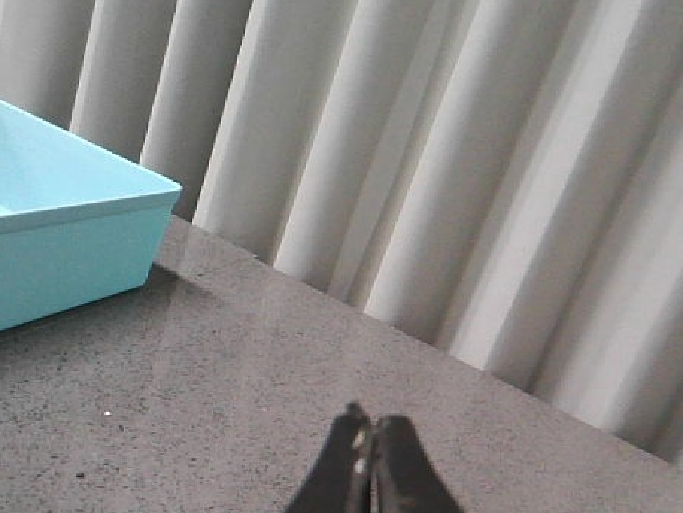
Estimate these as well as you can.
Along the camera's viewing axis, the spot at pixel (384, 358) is 0.716 metres out.
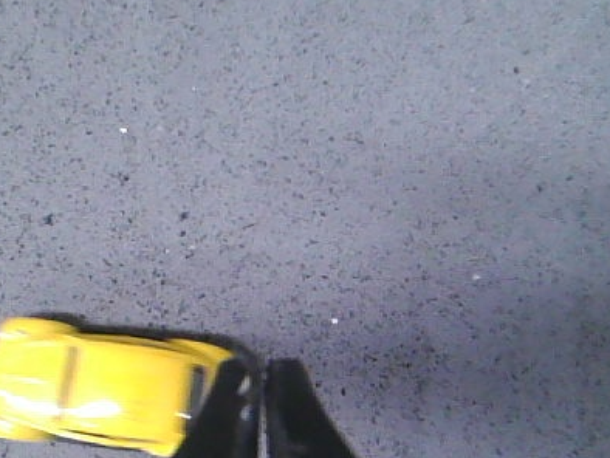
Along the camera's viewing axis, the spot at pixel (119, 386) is 0.288 metres out.
